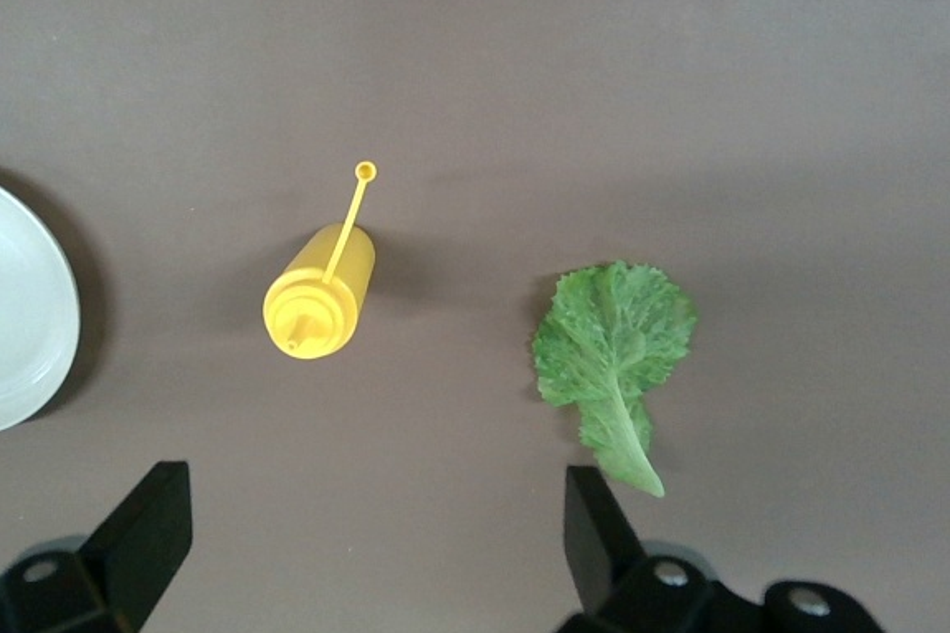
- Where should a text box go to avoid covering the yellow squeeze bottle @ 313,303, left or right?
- Right
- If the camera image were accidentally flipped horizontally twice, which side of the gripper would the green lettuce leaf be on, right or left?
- Right
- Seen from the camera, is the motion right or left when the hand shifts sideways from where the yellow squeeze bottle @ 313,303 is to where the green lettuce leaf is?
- Right
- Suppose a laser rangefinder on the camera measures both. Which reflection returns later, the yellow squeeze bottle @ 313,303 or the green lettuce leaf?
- The green lettuce leaf
